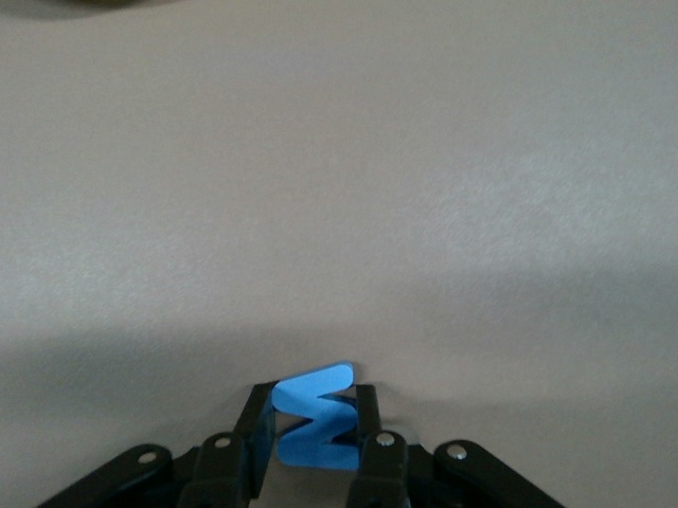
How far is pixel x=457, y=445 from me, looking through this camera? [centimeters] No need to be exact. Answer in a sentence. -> The distance from the camera to pixel x=457, y=445 is 11 cm.
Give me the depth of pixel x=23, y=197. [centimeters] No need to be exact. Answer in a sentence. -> The camera sees pixel x=23, y=197 at a depth of 17 cm.
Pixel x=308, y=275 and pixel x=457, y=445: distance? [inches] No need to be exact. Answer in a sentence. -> Measured in 3D, the distance from pixel x=308, y=275 to pixel x=457, y=445 is 3 in.
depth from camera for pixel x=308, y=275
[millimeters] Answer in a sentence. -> From the lens, pixel x=308, y=275 is about 166 mm away.
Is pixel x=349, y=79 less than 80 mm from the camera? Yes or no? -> No.
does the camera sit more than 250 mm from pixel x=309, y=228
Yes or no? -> No.
